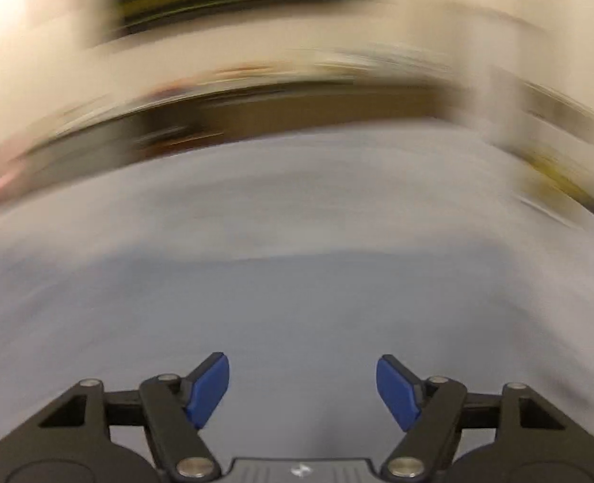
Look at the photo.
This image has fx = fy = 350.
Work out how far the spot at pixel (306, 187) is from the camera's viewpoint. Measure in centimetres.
47.4 centimetres
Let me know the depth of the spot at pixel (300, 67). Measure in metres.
1.701 metres
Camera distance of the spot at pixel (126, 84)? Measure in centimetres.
170.7 centimetres
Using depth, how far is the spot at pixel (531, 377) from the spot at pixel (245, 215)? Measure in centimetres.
34.5 centimetres
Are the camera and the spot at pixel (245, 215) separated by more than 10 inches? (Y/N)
Y
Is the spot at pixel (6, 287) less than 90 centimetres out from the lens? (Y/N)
Y
